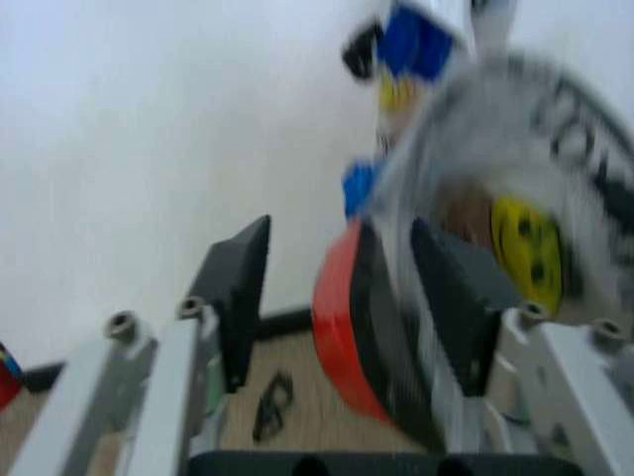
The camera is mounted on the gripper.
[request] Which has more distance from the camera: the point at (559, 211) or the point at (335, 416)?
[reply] the point at (335, 416)
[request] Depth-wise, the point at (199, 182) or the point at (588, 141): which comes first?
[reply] the point at (588, 141)
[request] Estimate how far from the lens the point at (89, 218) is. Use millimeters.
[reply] roughly 503 millimetres
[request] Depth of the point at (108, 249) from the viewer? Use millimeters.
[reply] roughly 531 millimetres
